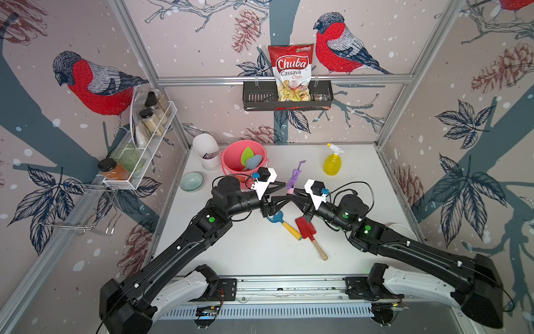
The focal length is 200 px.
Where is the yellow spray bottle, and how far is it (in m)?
(333, 162), 1.021 m
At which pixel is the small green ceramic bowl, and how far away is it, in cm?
(188, 181), 102.9 cm
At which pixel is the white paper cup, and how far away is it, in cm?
(205, 146), 105.0 cm
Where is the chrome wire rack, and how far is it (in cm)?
(82, 206), 56.8 cm
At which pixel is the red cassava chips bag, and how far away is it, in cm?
(291, 64), 81.5 cm
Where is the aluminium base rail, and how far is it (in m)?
(292, 297), 0.736 m
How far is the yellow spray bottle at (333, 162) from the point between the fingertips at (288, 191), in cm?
46.8
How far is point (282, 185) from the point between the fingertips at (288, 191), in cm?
2.9
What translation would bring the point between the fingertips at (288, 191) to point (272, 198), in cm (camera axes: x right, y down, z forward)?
-5.2, 1.0, -6.6
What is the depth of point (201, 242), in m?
0.48
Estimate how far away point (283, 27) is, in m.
0.82
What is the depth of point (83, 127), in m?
0.62
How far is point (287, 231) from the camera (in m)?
0.89
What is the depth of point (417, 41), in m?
0.85
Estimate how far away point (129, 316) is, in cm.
36.9
